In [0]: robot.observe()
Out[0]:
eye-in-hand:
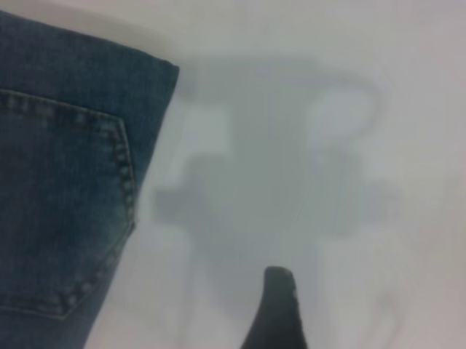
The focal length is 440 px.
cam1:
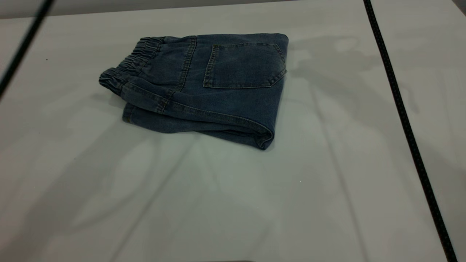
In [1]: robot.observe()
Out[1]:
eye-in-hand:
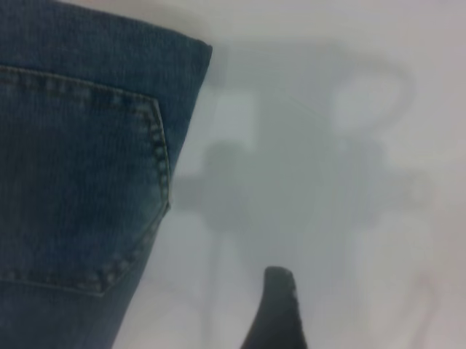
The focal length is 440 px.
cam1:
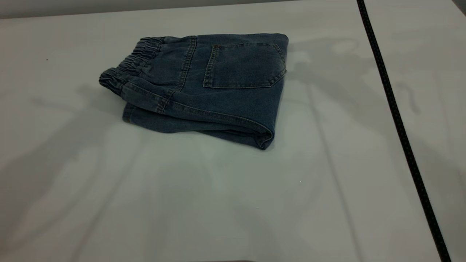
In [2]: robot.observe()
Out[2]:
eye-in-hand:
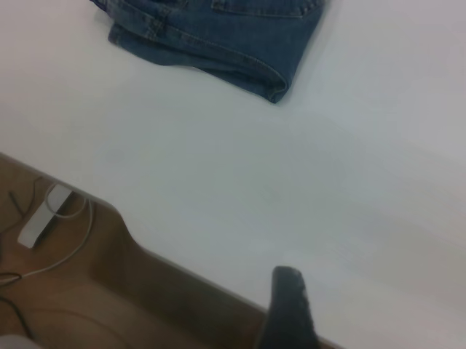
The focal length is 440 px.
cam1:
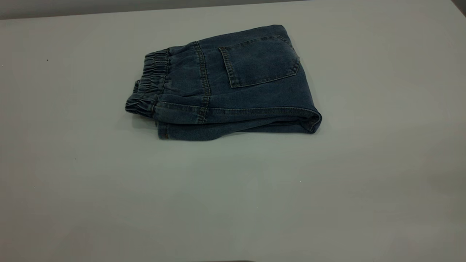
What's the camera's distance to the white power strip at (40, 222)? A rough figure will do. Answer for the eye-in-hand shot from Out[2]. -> Roughly 57 inches from the viewpoint.
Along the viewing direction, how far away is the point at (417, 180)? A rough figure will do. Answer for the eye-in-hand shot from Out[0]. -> 12 inches or so.
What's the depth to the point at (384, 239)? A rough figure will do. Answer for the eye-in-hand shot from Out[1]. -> That's 12 inches.
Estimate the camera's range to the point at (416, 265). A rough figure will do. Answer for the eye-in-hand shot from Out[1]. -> Close to 12 inches.
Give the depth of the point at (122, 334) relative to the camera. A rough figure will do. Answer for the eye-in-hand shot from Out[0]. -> The point at (122, 334) sits about 11 inches away.
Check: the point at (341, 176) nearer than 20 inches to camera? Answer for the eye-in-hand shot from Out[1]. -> Yep.
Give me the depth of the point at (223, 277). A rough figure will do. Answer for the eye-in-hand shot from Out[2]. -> Its depth is about 17 inches.
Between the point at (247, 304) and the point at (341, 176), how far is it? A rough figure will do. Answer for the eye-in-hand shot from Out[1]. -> Somewhere around 4 inches.
